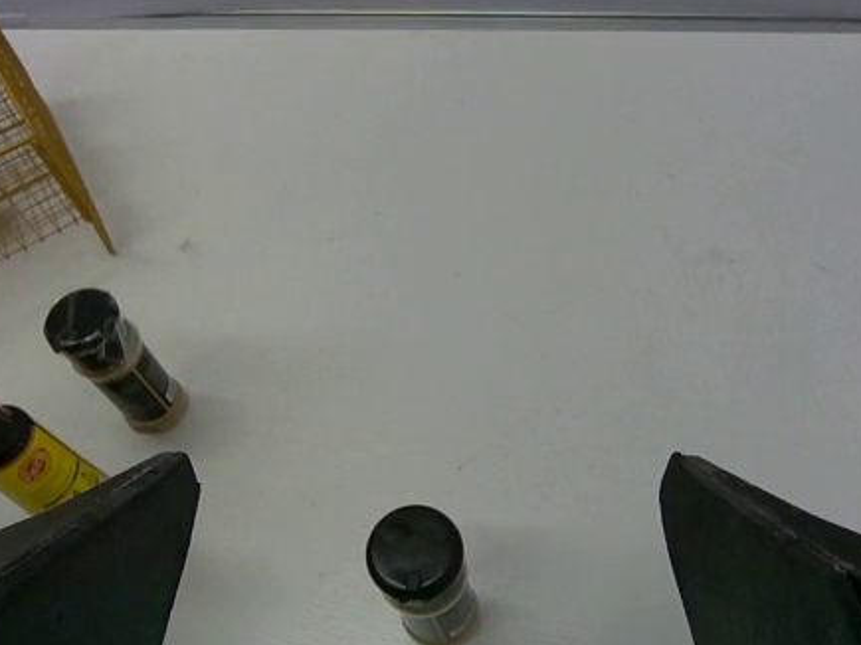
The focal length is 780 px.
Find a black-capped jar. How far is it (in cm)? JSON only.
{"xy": [418, 570], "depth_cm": 31.7}
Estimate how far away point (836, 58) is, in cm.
59.3
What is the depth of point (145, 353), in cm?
45.1
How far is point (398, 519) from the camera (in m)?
0.330
